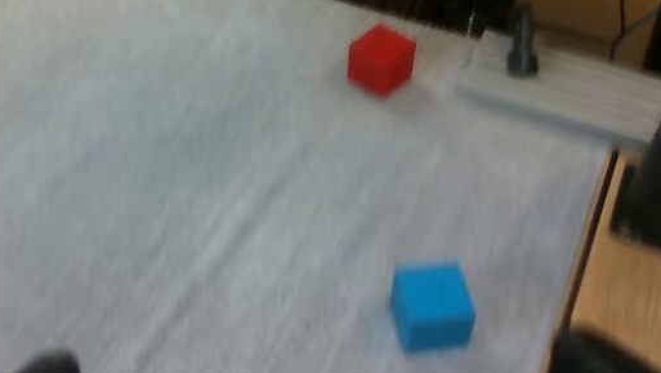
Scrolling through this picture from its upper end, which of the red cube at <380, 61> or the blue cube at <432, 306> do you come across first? the red cube
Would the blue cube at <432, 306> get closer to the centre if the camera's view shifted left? no
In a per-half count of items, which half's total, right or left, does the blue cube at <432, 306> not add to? left
